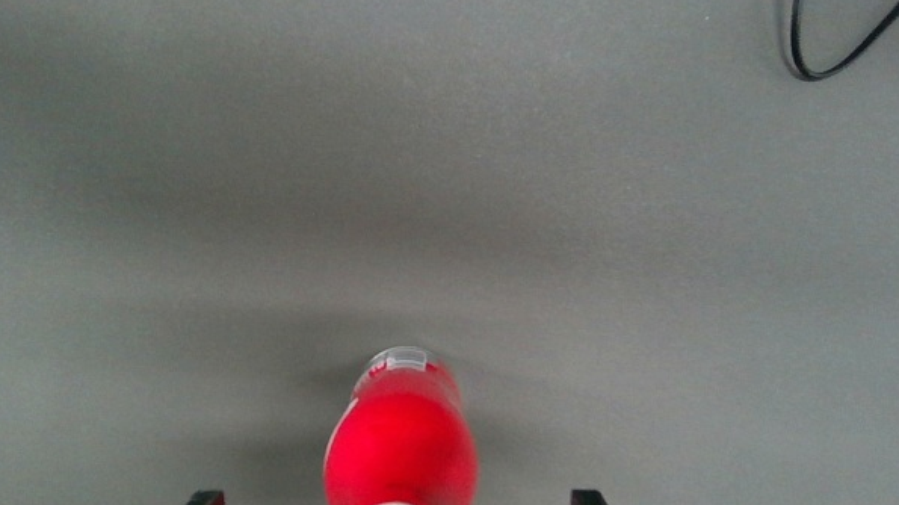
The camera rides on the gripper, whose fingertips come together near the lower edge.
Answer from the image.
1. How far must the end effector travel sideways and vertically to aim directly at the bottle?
right by 2 millimetres and up by 8 millimetres
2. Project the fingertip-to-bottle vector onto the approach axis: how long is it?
10 millimetres
